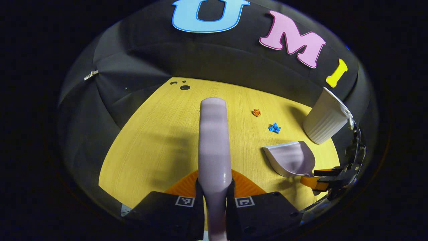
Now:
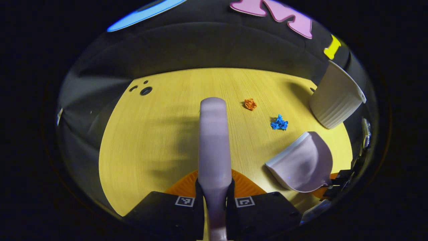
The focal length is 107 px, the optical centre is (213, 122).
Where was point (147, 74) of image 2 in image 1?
[186, 76]
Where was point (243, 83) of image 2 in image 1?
[255, 99]
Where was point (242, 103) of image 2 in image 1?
[252, 111]
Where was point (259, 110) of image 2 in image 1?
[262, 118]
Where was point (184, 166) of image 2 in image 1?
hidden
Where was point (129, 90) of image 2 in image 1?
[169, 83]
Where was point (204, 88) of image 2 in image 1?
[228, 97]
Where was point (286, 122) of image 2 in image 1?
[279, 127]
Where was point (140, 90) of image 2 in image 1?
[179, 85]
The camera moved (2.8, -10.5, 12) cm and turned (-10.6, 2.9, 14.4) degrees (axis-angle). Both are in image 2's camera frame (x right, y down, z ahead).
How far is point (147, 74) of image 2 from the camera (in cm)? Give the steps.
In image 1: (186, 76)
Lens distortion: too large to triangulate
Depth ≈ 37.8 cm
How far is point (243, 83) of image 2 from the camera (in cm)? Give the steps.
In image 1: (255, 99)
Lens distortion: too large to triangulate
Depth ≈ 35.4 cm
